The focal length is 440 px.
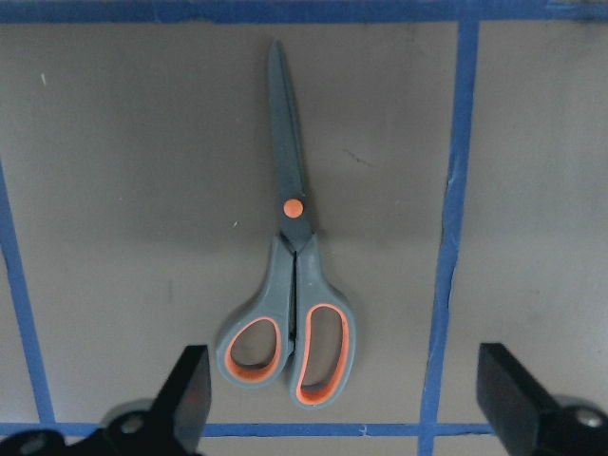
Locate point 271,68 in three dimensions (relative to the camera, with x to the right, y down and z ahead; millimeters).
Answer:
(-18, -76, 211)

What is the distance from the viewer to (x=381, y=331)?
25.2cm

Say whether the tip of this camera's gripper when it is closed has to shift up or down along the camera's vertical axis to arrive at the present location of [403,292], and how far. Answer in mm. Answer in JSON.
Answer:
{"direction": "up", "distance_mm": 22}

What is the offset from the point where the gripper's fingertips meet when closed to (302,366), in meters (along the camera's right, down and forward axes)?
(-0.015, 0.020, 0.088)

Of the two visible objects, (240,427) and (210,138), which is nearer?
(210,138)

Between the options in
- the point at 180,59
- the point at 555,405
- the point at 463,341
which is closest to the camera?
the point at 555,405

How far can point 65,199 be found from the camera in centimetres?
23.2

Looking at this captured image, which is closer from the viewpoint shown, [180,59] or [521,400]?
[521,400]

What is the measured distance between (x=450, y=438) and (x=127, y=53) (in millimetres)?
283

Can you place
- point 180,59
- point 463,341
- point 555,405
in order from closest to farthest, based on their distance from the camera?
point 555,405, point 180,59, point 463,341

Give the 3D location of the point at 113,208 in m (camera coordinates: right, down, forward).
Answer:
(-0.103, -0.010, 0.233)

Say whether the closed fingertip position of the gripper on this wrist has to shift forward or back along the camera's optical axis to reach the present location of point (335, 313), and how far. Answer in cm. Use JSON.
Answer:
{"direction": "forward", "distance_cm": 8.7}

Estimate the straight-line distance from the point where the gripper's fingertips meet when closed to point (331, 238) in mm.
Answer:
93

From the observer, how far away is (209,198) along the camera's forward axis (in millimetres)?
231

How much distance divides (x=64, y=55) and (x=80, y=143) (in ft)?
0.139

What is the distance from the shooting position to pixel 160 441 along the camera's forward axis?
96 millimetres

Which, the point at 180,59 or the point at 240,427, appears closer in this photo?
the point at 180,59

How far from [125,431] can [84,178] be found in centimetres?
16.6

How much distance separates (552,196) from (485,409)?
0.136 meters

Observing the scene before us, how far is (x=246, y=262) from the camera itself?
0.241 metres

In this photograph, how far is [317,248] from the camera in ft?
0.761

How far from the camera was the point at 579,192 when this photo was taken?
0.229m

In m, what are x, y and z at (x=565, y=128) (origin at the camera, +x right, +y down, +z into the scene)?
(0.129, -0.049, 0.220)

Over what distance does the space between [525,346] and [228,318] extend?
17.2cm

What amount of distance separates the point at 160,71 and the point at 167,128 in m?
0.027

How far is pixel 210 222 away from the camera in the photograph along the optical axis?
235mm

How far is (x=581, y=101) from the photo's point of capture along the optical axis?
0.216m
